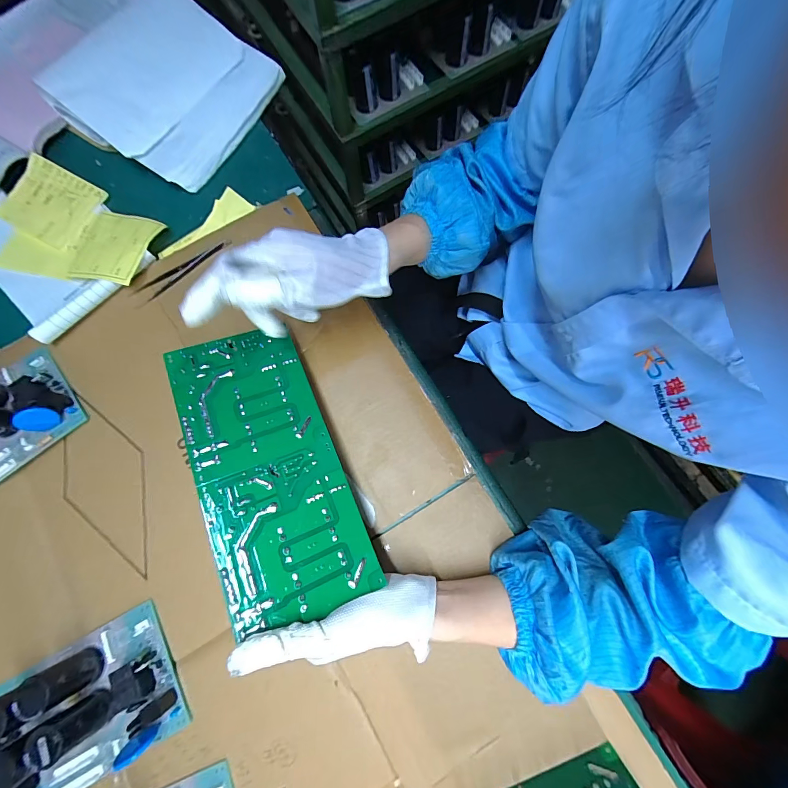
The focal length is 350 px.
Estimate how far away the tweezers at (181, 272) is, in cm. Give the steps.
Edge pixels: (146, 299), (223, 249)
True span across the line of sight ≈ 10.7 cm
Span in pixels = √((223 − 146)² + (299 − 249)²) = 92 px
Distance from the camera = focal length × true span / span in pixels = 350 × 10.7 / 92 = 40.7 cm
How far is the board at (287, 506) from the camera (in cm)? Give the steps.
Edge pixels: (242, 333), (317, 620)
True span across the line of sight ≈ 25.3 cm
Span in pixels = √((317 − 242)² + (620 − 333)²) = 297 px
Distance from the camera = focal length × true span / span in pixels = 350 × 25.3 / 297 = 29.8 cm
